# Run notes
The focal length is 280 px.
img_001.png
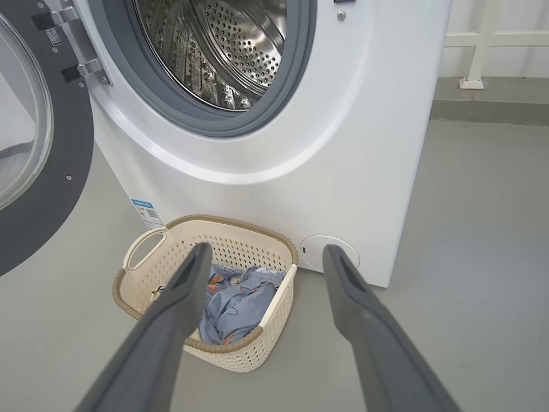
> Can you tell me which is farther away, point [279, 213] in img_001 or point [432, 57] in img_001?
point [279, 213] in img_001
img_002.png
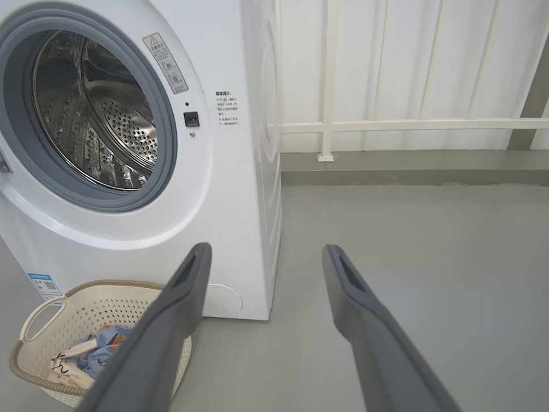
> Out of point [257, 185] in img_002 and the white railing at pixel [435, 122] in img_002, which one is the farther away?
the white railing at pixel [435, 122] in img_002
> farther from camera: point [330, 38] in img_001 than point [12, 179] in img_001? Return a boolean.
false
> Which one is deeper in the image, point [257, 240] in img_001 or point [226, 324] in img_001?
point [257, 240] in img_001
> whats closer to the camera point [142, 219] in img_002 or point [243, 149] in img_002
point [243, 149] in img_002
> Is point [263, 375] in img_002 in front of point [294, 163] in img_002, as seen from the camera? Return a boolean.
true
